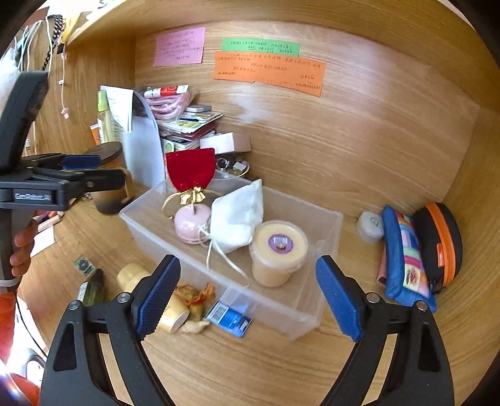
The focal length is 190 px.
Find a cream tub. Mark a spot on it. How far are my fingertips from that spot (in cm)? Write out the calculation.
Where the fingertips would meet: pixel (248, 261), depth ≈ 12.9 cm
Cream tub: pixel (277, 250), depth ≈ 20.5 cm
Ahead = object depth − fingertip depth = 20.5 − 12.9 = 7.6 cm
Right of the fingertips ≈ 3.3 cm
Down from the fingertips ≈ 0.9 cm
Distance = √(ahead² + right² + down²) = √(7.6² + 3.3² + 0.9²) = 8.3 cm
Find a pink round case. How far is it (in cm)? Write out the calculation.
Pixel: (190, 223)
Edge pixels: (190, 244), (193, 203)
Apparent span = √((193 − 190)² + (244 − 203)²) = 41 px
Physical span ≈ 6.0 cm
Distance from the camera = focal length × physical span ÷ apparent span = 190 × 6.0 ÷ 41 = 27.8 cm
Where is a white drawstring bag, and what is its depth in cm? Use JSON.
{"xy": [237, 215], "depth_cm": 23.8}
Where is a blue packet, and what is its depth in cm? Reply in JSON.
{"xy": [229, 318], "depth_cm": 19.5}
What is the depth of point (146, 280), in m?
0.078
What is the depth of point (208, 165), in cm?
29.2
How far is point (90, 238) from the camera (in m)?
0.251
